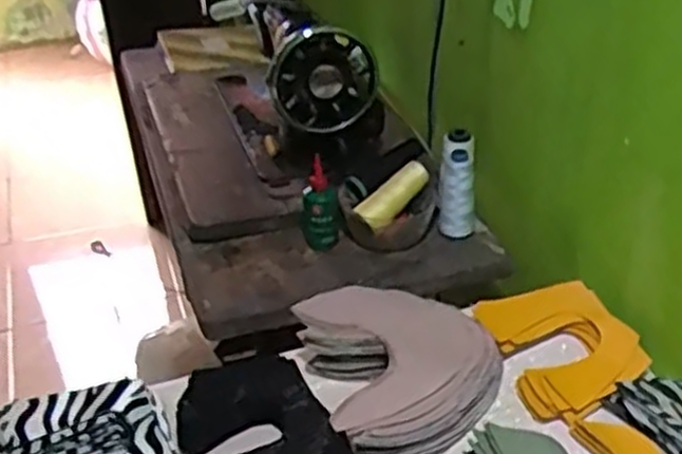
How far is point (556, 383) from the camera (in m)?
0.860
